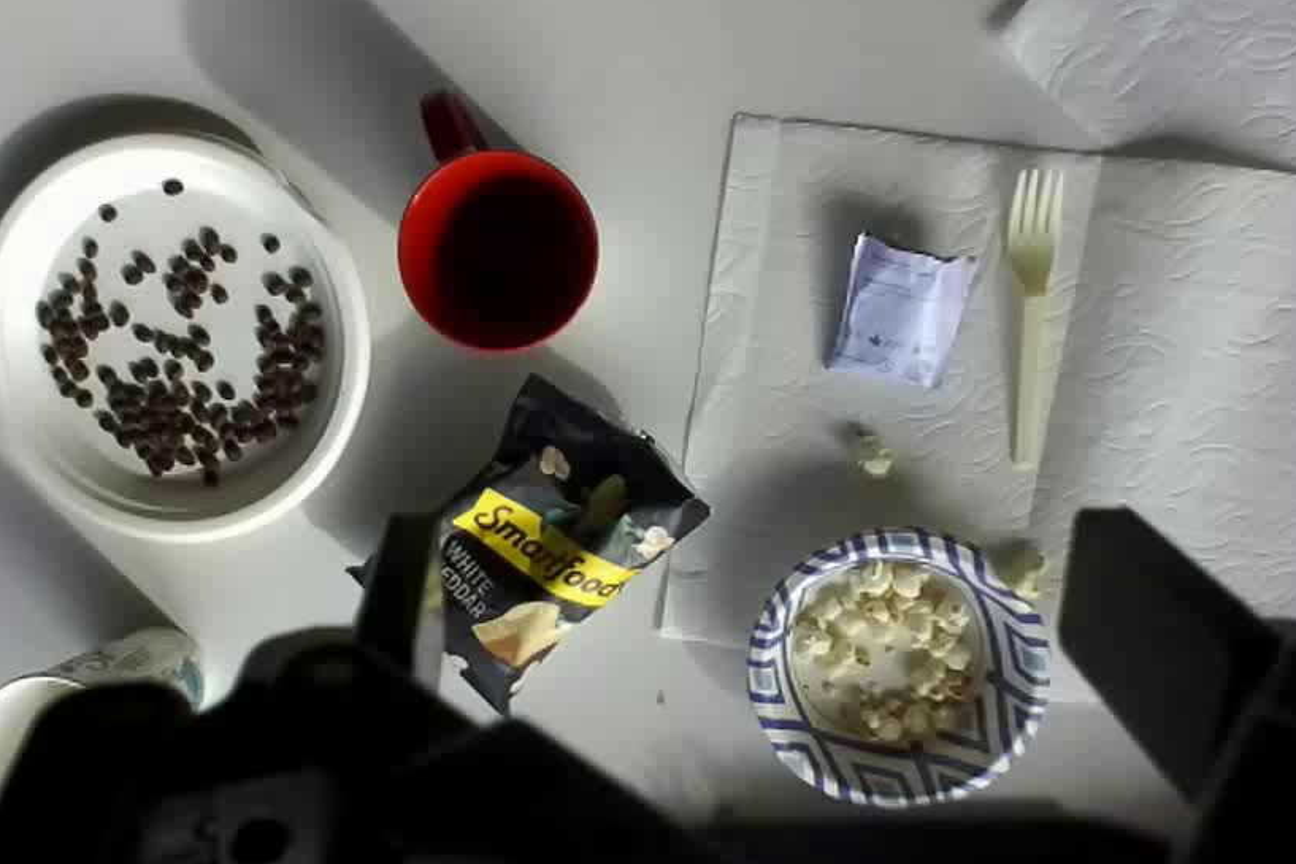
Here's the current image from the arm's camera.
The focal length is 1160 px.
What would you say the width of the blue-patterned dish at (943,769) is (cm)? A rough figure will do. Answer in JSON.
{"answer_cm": 15}
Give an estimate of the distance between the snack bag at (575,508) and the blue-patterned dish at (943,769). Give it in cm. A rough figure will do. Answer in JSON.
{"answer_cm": 23}
